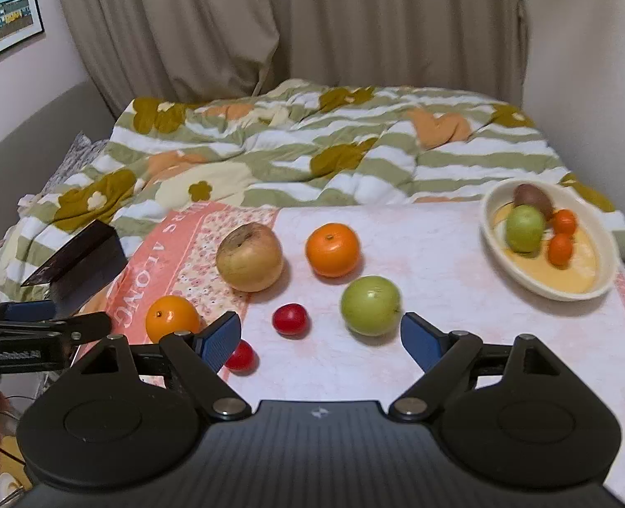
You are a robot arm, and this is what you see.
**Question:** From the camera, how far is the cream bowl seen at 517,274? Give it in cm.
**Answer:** The cream bowl seen at 517,274 sits about 25.6 cm away.

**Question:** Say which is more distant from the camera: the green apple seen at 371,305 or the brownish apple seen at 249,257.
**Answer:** the brownish apple

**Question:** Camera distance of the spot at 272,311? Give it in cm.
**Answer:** Estimated at 31.3 cm.

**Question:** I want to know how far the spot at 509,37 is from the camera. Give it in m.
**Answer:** 0.885 m from the camera.

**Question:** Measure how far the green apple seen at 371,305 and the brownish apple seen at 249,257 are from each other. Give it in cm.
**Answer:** Close to 12.2 cm.

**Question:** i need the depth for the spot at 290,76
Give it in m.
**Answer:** That's 1.271 m.

